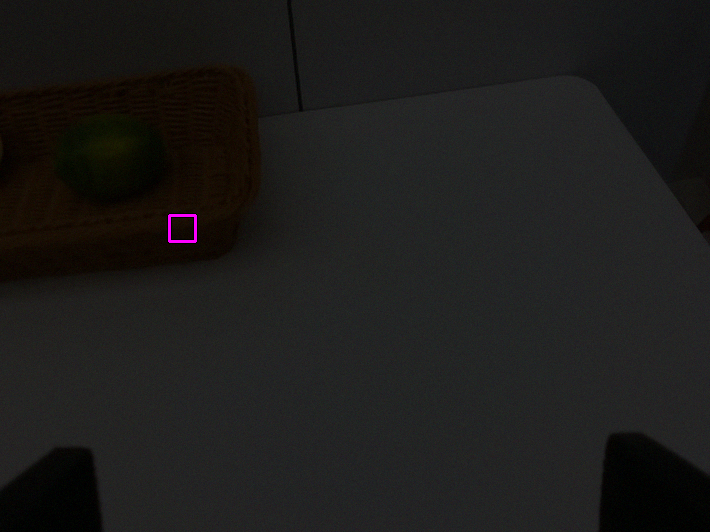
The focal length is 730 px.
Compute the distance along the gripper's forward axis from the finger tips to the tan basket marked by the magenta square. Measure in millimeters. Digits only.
365
